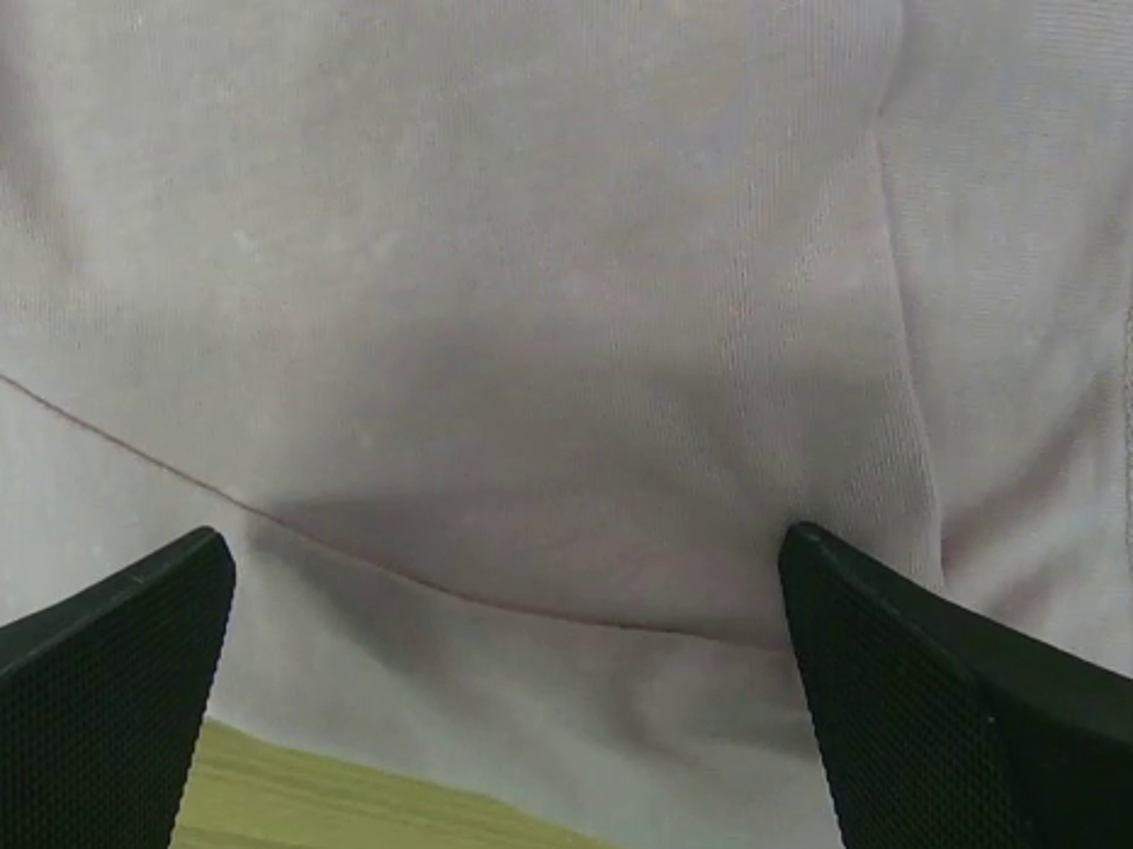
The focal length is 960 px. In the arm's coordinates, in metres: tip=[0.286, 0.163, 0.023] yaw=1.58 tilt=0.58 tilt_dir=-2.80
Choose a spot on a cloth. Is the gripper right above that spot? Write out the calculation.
Cloth: pixel (497, 225)
Going straight down, the gripper lands at: (514, 524)
Gap right in the picture ≈ -0.002 m
Gap up in the picture ≈ 0.049 m
Picture right, in the arm's axes = (cos(yaw), sin(yaw)) = (cos(1.58), sin(1.58)) = (-0.009, 1.000)
Picture up, in the arm's axes = (-sin(yaw), cos(yaw)) = (-1.000, -0.009)
Move = gap right × picture right + gap up × picture up = -0.002 × (-0.009, 1.000) + 0.049 × (-1.000, -0.009) = (-0.049, -0.002) m
Goal = tip + move = (0.286, 0.163) + (-0.049, -0.002) = (0.237, 0.161) m
Length of the move = √((-0.049)² + (-0.002)²) = 0.049 m
Lined up (within 0.02 m)? 0.049 ≥ 0.02, so no
